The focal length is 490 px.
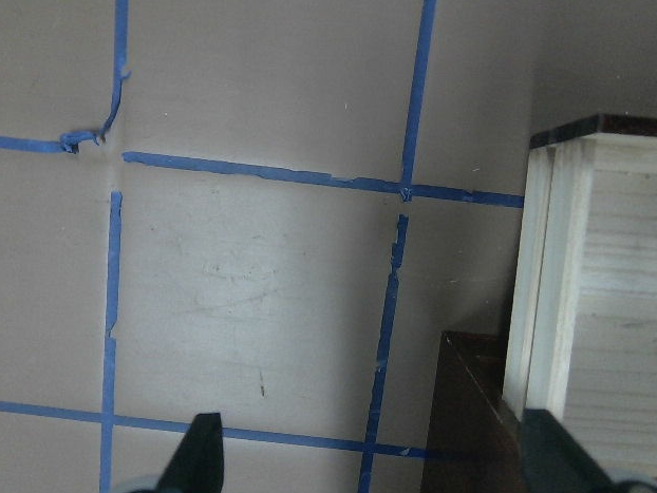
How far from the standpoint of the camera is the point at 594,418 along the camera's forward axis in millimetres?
308

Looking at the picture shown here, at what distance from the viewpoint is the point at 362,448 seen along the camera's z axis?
1.472ft

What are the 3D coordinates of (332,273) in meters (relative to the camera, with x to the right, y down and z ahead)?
(0.003, 0.024, 0.422)

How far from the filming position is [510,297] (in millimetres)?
423

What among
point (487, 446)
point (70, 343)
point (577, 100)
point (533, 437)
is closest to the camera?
point (533, 437)

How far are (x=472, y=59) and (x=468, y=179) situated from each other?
9.5 cm

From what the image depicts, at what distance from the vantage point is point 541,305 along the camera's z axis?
0.27 meters

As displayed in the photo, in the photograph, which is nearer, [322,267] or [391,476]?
[322,267]

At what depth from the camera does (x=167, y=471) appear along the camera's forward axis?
114mm

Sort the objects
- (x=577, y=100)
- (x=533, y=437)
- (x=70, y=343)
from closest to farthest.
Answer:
(x=533, y=437)
(x=577, y=100)
(x=70, y=343)

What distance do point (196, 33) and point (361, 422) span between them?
0.36 metres

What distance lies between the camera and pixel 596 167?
0.29 metres

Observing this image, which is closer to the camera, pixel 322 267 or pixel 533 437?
pixel 533 437

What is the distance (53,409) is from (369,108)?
38.9 centimetres

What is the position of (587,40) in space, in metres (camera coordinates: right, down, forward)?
(0.205, -0.163, 0.387)

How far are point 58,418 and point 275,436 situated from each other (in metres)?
0.20

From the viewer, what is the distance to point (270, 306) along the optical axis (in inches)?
16.83

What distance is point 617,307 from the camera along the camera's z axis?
302 mm

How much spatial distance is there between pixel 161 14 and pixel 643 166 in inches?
14.13

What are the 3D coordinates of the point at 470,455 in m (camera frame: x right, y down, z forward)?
(0.095, 0.140, 0.327)

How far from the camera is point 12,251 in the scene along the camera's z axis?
42.2 centimetres

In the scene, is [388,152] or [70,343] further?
[70,343]

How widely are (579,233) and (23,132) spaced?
1.377 ft
